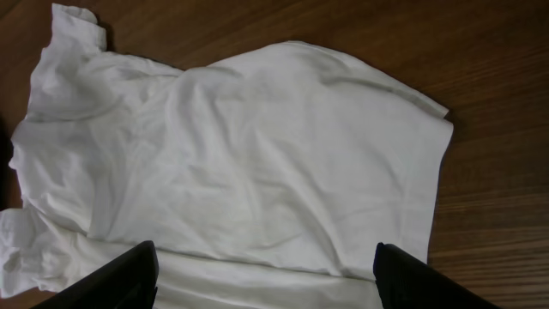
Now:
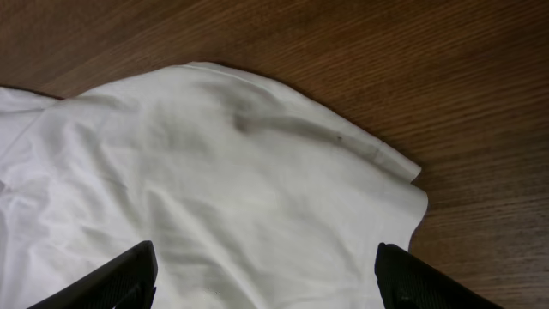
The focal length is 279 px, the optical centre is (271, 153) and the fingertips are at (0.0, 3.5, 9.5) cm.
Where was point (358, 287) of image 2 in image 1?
[400, 199]
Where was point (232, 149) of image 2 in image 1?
[313, 100]
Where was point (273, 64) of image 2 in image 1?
[344, 44]
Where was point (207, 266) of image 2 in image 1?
[283, 189]
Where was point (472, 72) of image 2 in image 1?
[484, 46]
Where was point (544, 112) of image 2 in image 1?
[537, 71]
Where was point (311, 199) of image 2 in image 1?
[368, 134]
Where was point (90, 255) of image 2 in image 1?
[190, 186]
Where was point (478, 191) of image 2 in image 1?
[491, 128]
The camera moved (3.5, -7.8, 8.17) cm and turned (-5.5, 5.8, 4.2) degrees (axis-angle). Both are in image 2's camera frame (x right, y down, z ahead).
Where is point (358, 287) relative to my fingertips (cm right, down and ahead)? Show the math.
Same point in image 1: (400, 199)
Lens distortion: small
Without the rotation = (400, 199) rotated by (5.5, -5.8, -4.2) degrees = (368, 162)
Shift in y = 162 - 287 = -125 px
Pixels from centre = 162 - 153 = 9 px
Depth = (focal length · move down - pixels from centre · move ahead) / shift = (279 · (-7.8) - 9 · 8.17) / (-125) = (-2176.2 - 73.53) / (-125) = -2249.73 / (-125) = 18.0 cm
Right of the camera = (x - centre x) · depth / focal length = (358 - 271) · 18.0 / 279 = 5.6 cm
Down from the camera = (y - centre y) · depth / focal length = (287 - 153) · 18.0 / 279 = 8.6 cm
From the fingertips = (right, down, depth) - fingertips = (5.6, 8.6, 18.0) - (0.0, 3.5, 9.5) = (5.6, 5.1, 8.5) cm
If I closed now, would that point be between the fingertips? no
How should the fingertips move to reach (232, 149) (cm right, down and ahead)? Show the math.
Same point in image 1: (313, 100)
Lens distortion: small
Without the rotation = (313, 100) rotated by (5.5, -5.8, -4.2) degrees = (280, 70)
Shift in y = 70 - 149 = -79 px
Pixels from centre = 70 - 153 = -83 px
Depth = (focal length · move down - pixels from centre · move ahead) / shift = (279 · (-7.8) - (-83) · 8.17) / (-79) = (-2176.2 - (-678.11)) / (-79) = -1498.09 / (-79) = 19.0 cm
Right of the camera = (x - centre x) · depth / focal length = (232 - 271) · 19.0 / 279 = -2.7 cm
Down from the camera = (y - centre y) · depth / focal length = (149 - 153) · 19.0 / 279 = -0.3 cm
From the fingertips = (right, down, depth) - fingertips = (-2.7, -0.3, 19.0) - (0.0, 3.5, 9.5) = (-2.7, -3.8, 9.5) cm
If I closed now, would that point be between the fingertips? no
